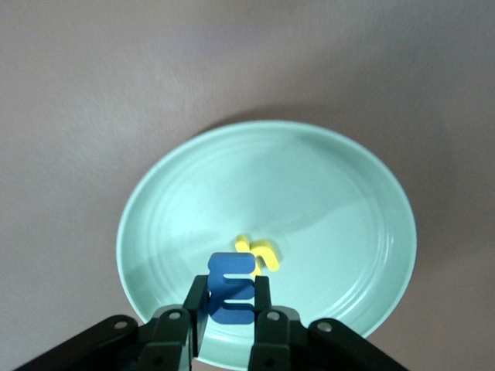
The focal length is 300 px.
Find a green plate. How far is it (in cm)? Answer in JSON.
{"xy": [296, 185], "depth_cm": 20.3}
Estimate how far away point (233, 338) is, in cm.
24.8
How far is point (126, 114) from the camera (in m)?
0.189
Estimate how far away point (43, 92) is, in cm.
18.3
